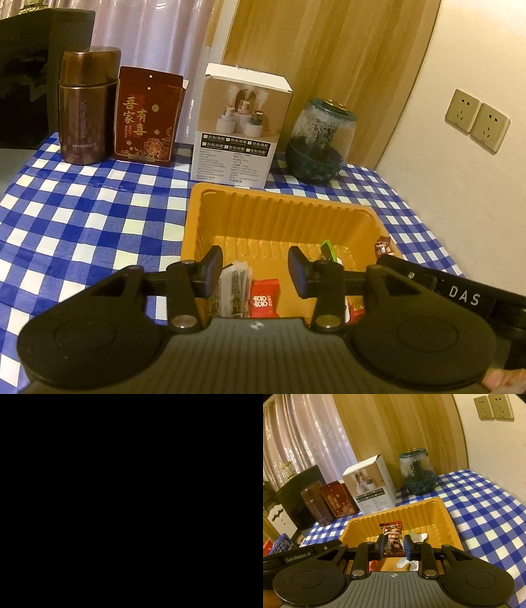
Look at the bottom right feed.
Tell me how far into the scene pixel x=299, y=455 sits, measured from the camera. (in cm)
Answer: 110.8cm.
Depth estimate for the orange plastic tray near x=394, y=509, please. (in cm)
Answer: 32.7cm.
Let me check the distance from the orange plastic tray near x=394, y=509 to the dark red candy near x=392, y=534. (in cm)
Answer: 18.6cm.
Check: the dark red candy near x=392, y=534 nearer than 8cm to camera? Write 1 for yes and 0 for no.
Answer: 0
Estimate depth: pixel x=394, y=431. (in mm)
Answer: 436mm.
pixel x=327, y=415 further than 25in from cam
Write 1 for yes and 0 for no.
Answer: 1
